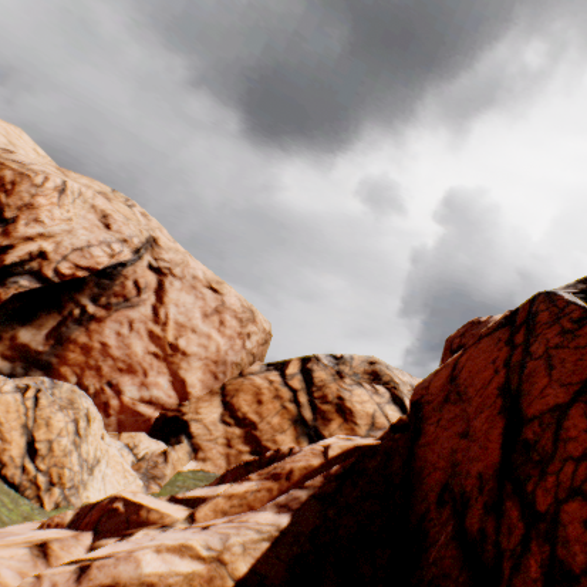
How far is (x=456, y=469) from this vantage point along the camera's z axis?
499 inches

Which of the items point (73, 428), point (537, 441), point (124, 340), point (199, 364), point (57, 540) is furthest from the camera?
point (199, 364)

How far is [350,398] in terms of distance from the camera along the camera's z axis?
40.3 metres

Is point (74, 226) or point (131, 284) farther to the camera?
point (131, 284)

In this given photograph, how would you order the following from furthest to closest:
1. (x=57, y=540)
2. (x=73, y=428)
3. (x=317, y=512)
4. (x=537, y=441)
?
1. (x=73, y=428)
2. (x=57, y=540)
3. (x=317, y=512)
4. (x=537, y=441)

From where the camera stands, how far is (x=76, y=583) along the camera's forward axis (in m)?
10.8

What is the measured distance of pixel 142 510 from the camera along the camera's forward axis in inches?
697

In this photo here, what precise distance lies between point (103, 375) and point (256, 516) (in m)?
27.3

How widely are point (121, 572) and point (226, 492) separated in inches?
287

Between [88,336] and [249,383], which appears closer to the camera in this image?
[88,336]

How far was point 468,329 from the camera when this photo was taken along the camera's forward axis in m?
19.1

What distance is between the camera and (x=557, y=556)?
8.41 metres

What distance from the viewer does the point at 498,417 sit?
1215 centimetres

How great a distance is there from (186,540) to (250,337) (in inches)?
1333

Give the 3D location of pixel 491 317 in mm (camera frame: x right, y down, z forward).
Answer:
(8360, 998, 18449)

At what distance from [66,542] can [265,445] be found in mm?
21179

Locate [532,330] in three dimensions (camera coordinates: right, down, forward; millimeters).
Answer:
(7163, 1100, 12982)

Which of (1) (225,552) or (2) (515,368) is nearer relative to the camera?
(1) (225,552)

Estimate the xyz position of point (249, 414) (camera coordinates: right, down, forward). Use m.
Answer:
(-3.22, 9.49, 39.27)

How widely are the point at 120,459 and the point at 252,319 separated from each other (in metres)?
19.1

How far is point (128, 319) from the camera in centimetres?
3948

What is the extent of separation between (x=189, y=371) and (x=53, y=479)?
16.9 m

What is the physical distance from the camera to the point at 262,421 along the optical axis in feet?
127
